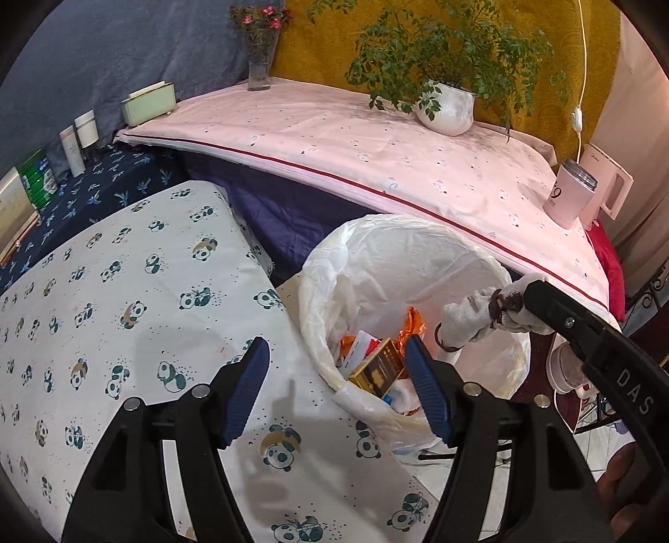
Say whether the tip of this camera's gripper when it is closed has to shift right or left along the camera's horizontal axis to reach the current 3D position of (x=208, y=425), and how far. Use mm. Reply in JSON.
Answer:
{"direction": "left", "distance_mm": 37}

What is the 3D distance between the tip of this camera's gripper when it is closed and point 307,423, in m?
0.090

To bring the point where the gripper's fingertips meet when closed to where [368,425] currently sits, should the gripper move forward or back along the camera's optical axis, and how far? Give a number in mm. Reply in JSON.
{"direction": "forward", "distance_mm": 47}

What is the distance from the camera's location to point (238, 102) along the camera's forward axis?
67.3 centimetres

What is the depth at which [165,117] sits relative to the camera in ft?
1.986

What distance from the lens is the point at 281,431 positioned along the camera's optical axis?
0.532 ft

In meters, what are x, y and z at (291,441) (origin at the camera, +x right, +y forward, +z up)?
(-0.032, 0.158, -0.126)

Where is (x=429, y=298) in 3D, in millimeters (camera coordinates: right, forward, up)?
(148, 386, -44)

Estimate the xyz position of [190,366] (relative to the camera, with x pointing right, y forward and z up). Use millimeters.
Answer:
(-126, 187, -82)

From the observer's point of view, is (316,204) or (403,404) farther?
(316,204)

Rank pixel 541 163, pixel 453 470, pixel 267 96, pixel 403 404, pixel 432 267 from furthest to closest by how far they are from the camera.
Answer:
1. pixel 267 96
2. pixel 541 163
3. pixel 432 267
4. pixel 403 404
5. pixel 453 470

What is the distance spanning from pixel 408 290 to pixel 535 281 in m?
0.283

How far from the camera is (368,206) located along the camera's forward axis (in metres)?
0.348

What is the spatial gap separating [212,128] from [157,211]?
0.239m

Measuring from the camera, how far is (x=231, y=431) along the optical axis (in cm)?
6.4

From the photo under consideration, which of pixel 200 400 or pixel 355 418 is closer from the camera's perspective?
pixel 200 400

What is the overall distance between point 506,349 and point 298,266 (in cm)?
64.0

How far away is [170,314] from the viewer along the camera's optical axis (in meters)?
0.217

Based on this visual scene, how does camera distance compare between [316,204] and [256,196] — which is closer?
[316,204]

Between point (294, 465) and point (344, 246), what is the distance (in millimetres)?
218

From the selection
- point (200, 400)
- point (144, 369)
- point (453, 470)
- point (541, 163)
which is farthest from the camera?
point (541, 163)

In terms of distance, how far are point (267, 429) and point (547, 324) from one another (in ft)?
0.653

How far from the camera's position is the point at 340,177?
348mm

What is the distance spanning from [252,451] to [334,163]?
1.174 ft

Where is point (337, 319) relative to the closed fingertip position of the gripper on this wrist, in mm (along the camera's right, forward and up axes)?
(3, 232, -34)

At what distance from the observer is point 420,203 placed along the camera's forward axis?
31.8 cm

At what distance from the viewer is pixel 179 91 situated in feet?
2.371
